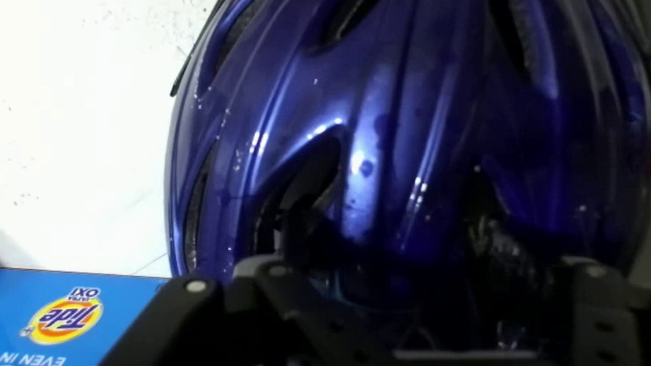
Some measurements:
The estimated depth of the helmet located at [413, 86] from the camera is 13 cm.
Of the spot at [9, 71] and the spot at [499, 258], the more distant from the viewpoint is the spot at [9, 71].
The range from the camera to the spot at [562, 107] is 14 cm.
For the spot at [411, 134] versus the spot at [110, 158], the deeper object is the spot at [110, 158].
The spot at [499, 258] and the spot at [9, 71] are 31 cm apart.
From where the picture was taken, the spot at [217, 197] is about 16 cm away.
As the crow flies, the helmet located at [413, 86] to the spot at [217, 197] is 7 cm.
